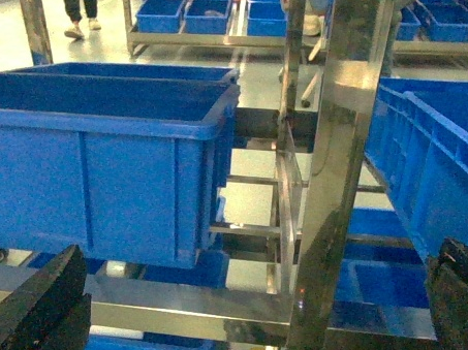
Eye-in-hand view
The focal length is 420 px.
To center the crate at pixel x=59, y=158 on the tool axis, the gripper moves 18 cm left and 15 cm down.
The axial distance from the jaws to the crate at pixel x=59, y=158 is 31 cm.
